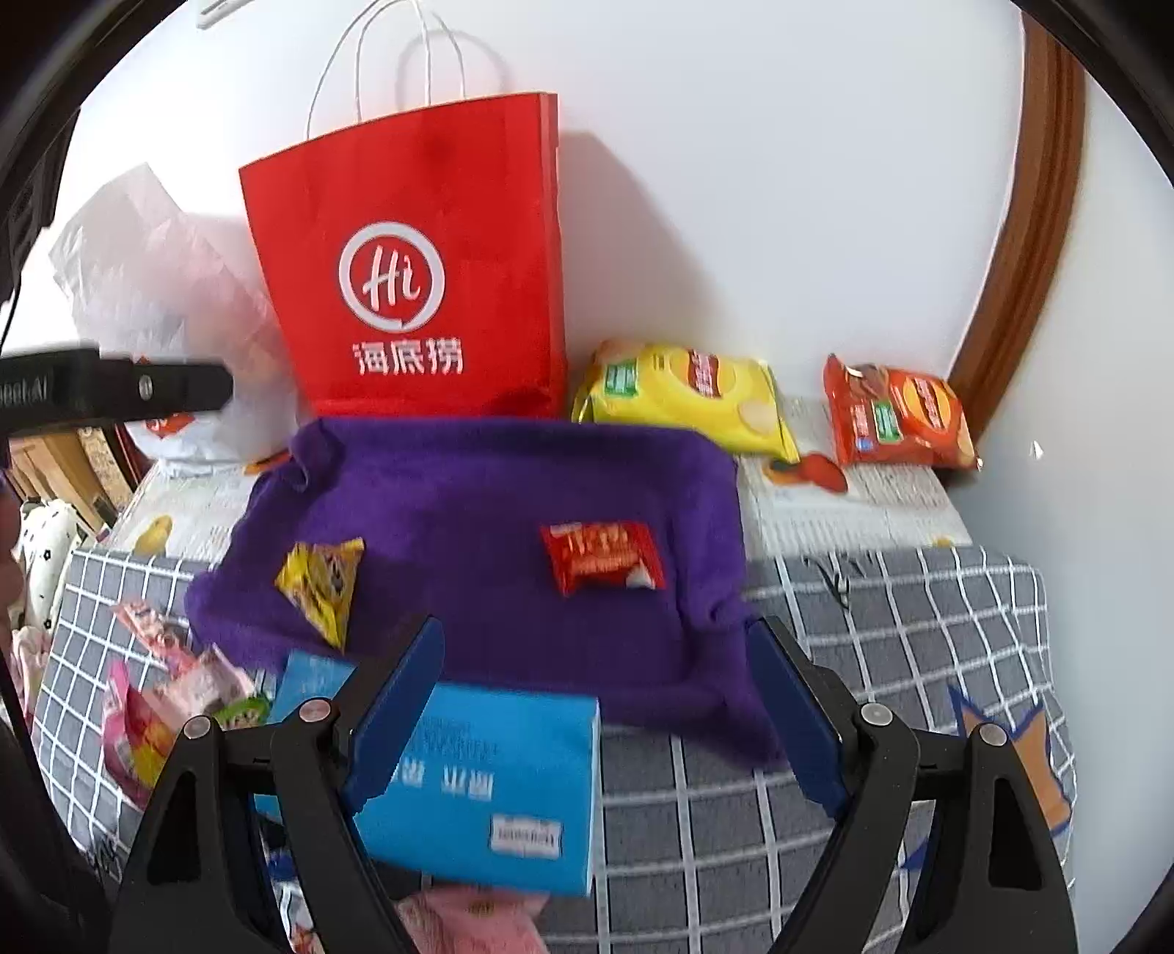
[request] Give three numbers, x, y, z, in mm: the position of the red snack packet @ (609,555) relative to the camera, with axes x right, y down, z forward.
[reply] (8, 32, 266)
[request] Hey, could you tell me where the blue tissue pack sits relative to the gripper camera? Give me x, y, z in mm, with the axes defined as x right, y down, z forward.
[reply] (-38, 108, 145)
